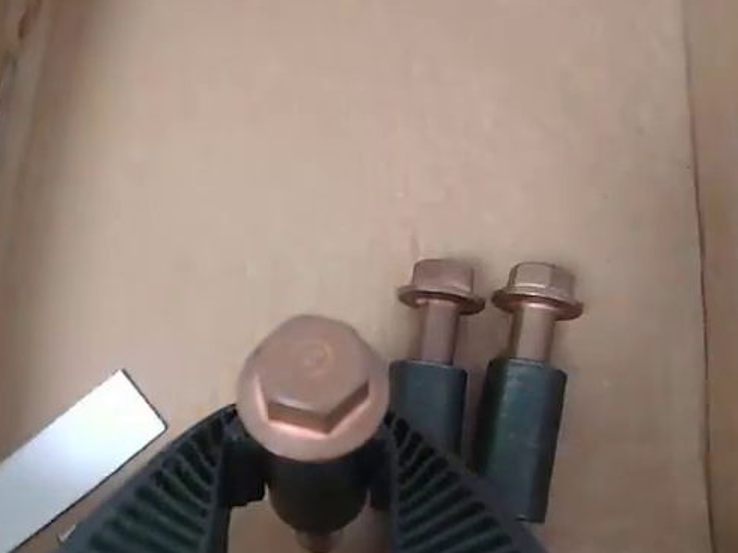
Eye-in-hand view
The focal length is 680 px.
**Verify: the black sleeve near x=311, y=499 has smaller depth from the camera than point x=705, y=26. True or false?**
true

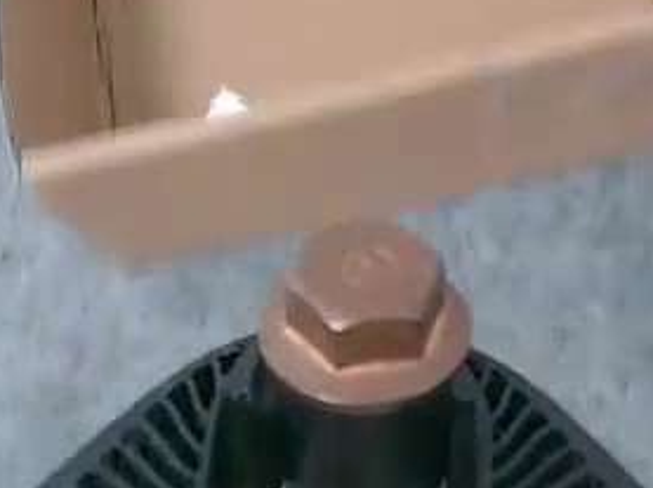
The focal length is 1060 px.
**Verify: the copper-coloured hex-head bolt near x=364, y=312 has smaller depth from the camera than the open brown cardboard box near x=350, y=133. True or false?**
true

